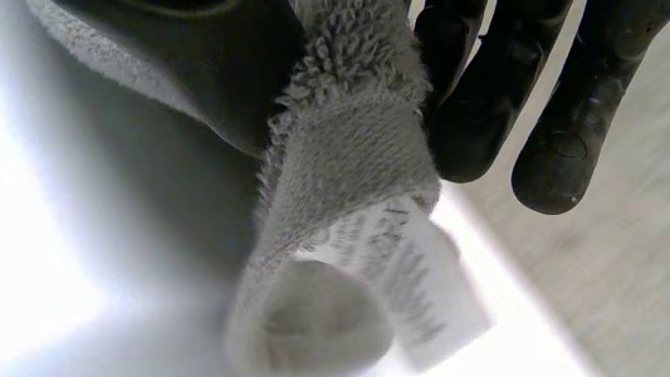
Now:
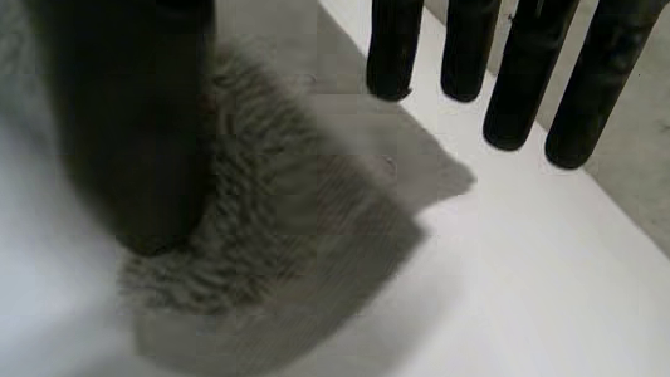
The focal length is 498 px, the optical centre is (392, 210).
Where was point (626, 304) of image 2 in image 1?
out of view
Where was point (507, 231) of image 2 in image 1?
out of view
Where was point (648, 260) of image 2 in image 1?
out of view
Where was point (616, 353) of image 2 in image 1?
out of view
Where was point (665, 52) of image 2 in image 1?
out of view
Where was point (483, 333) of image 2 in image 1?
out of view
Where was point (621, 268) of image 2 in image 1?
out of view
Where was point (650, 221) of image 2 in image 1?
out of view
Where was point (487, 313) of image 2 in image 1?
out of view
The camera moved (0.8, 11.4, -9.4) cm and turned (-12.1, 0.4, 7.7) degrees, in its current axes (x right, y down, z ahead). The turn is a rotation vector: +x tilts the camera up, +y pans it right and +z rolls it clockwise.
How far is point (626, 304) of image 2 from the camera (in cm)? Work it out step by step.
In image 1: out of view, so can't triangulate
Depth ≈ 45.4 cm
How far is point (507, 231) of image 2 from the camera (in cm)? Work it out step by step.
In image 1: out of view, so can't triangulate
Depth ≈ 39.7 cm
